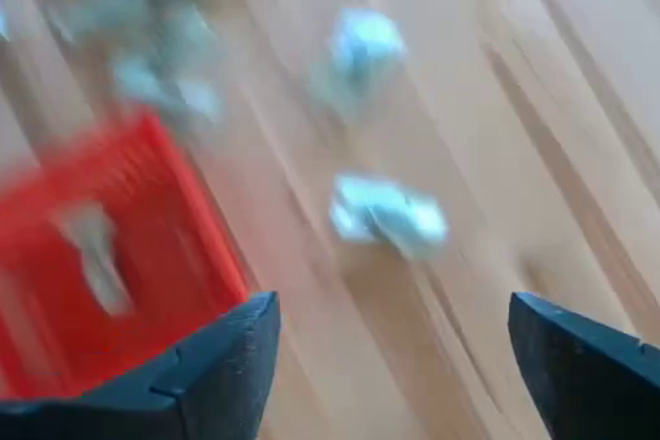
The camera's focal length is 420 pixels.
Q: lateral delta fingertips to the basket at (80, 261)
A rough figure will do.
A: Close to 17 centimetres to the left.
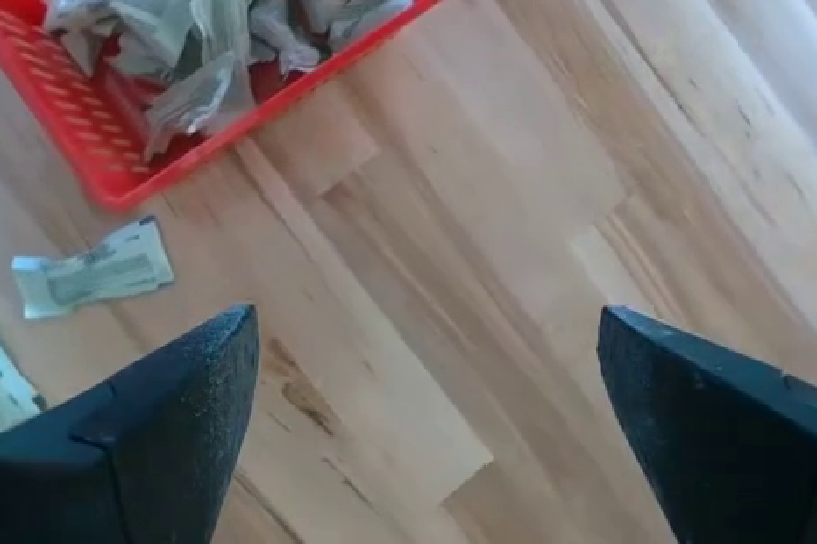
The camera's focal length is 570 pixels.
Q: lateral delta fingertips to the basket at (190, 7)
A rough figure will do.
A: Close to 9 centimetres to the left.
